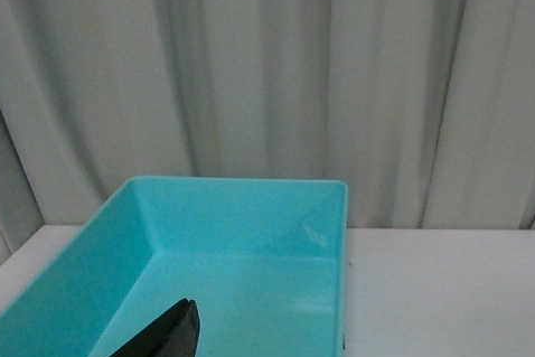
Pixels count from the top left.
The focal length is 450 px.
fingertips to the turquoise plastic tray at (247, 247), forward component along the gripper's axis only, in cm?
35.7 centimeters
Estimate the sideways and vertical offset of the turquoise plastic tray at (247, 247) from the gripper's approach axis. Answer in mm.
106 millimeters to the left, 234 millimeters down
